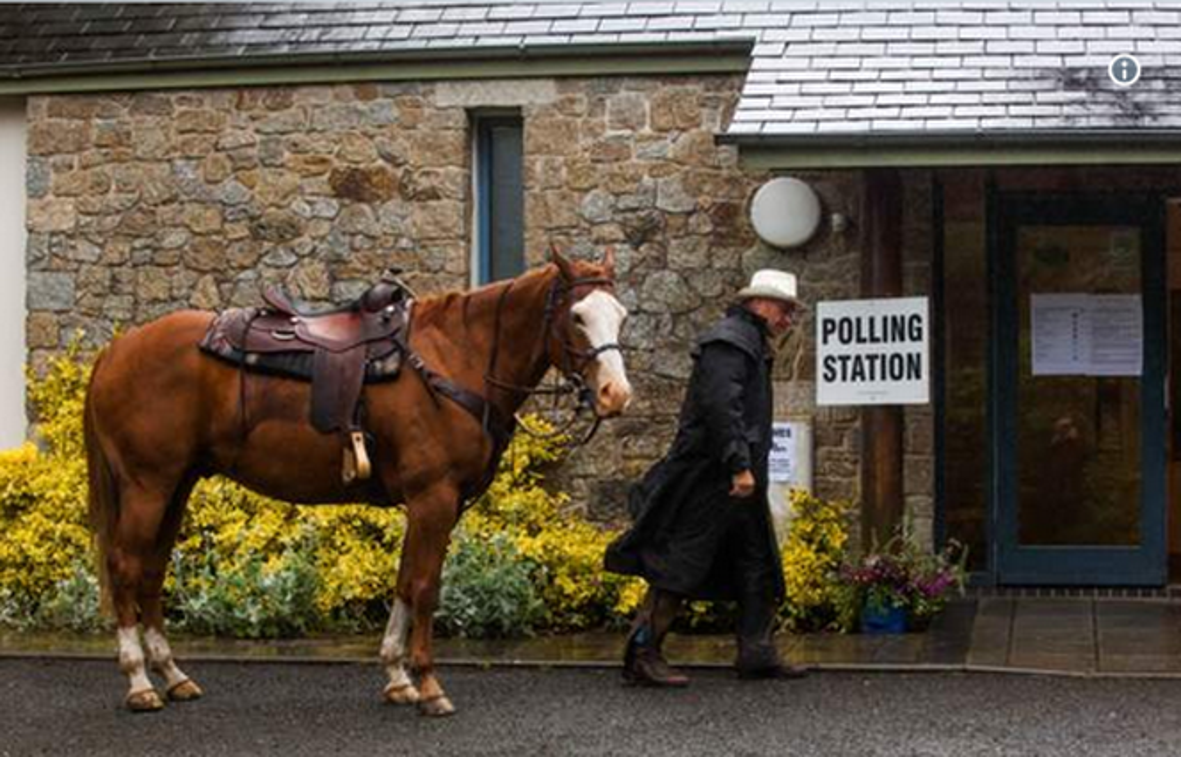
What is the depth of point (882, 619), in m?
11.70
